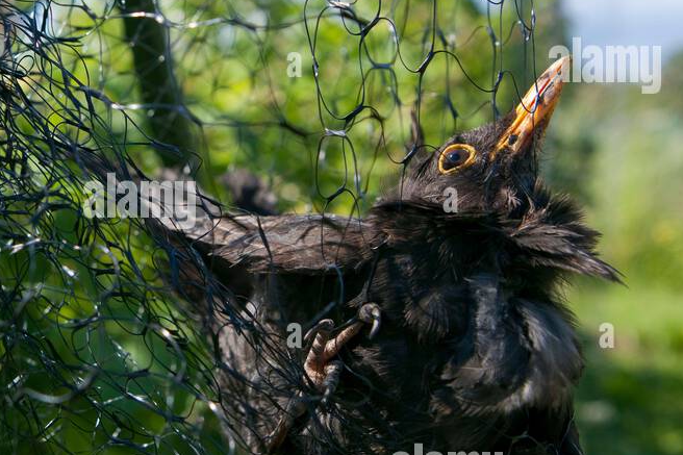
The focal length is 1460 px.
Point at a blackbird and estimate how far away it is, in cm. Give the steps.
Position in the image: (405, 320)
Edge pixels: (214, 352), (616, 279)
Size in pixels = sqrt((616 - 214)^2 + (352 - 279)^2) = 409 px
Actual size ≈ 10.9 cm
Distance from the camera = focal length * actual size / size in pixels = 1460 * 10.9 / 409 = 38.9 cm
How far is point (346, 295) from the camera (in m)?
0.40
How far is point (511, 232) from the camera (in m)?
0.39
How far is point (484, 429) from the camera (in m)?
0.38
